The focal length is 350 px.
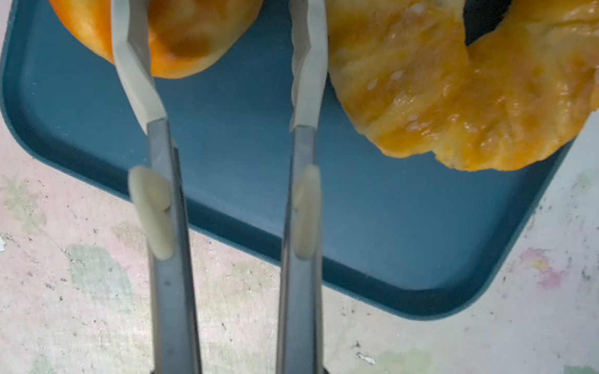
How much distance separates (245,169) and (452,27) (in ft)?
0.346

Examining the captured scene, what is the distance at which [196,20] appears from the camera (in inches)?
5.51

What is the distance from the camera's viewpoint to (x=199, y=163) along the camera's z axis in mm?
182

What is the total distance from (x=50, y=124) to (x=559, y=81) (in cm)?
23.4

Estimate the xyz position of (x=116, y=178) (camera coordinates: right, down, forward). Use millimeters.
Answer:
(-100, -4, 176)

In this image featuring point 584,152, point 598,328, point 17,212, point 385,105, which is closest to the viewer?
point 385,105

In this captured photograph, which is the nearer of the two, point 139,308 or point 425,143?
point 425,143

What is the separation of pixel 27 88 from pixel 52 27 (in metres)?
0.033

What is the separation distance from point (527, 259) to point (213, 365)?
0.608 ft

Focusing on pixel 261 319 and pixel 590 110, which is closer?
pixel 590 110

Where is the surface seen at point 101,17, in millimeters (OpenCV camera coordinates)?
(-80, -65, 129)

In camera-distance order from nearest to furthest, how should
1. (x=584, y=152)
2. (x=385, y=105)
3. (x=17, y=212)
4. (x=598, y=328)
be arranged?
(x=385, y=105) < (x=17, y=212) < (x=584, y=152) < (x=598, y=328)

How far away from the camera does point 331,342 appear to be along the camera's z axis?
0.213 metres

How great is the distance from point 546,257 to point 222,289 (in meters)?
0.177

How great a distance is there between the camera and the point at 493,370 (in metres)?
0.227

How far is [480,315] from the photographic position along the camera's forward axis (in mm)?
219

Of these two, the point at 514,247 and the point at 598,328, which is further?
the point at 598,328

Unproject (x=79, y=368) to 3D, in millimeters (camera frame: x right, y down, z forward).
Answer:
(-140, 108, 200)

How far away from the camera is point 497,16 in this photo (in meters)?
0.187

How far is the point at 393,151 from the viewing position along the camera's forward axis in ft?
0.516

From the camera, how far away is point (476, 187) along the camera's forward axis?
20.1cm

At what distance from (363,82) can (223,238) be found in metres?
0.097

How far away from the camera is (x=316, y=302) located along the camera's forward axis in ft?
0.288
